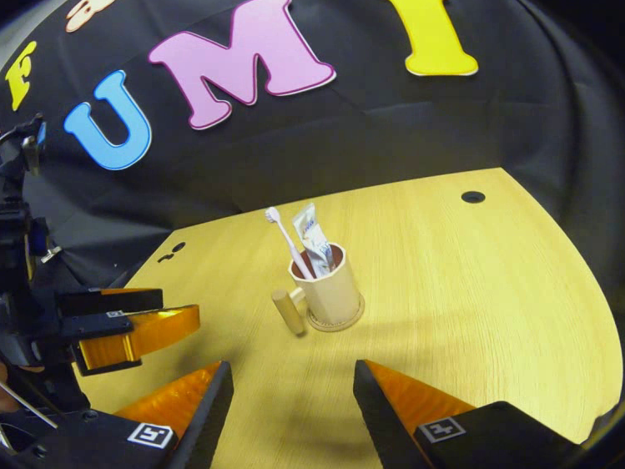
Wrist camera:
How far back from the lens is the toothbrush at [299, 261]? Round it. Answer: It's 33 centimetres away.
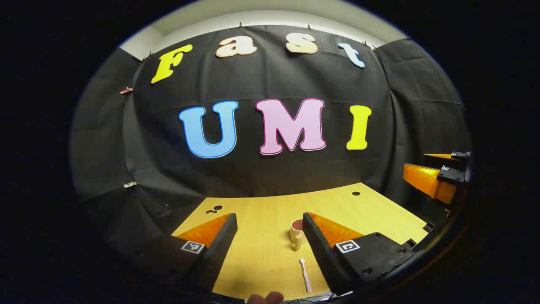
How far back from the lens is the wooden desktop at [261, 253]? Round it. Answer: It's 35 centimetres away.
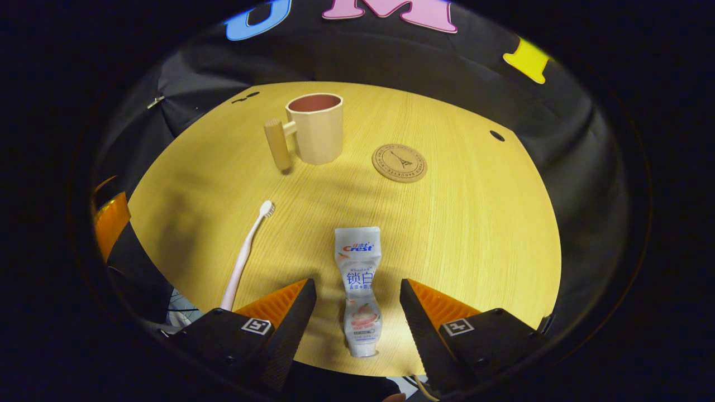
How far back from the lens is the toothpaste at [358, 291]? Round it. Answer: It's 16 centimetres away.
